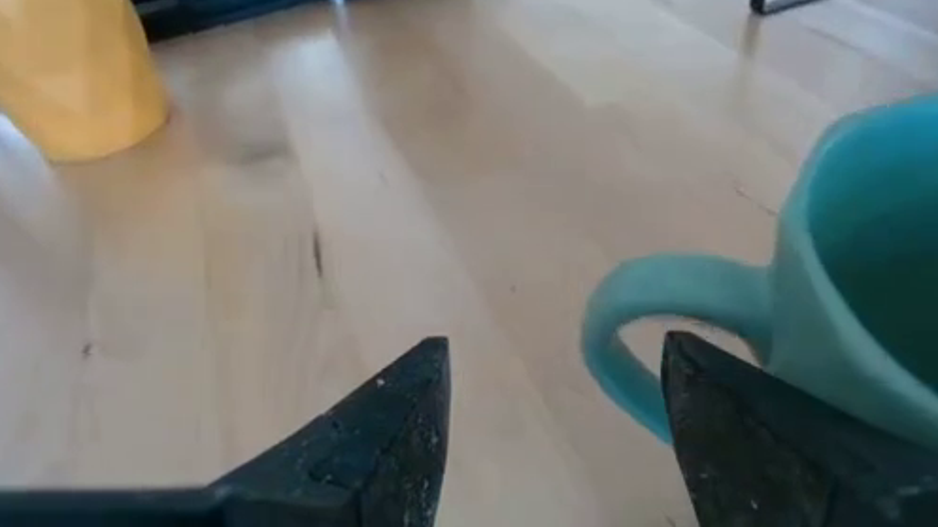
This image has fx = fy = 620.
Question: Should the end effector go left or right so it's aligned with the green mug at 916,310?
Answer: right

Question: How far above or below the gripper's pointing line does the green mug at 916,310 sit in the in-hand camera in cm?
Answer: 0.2 cm up

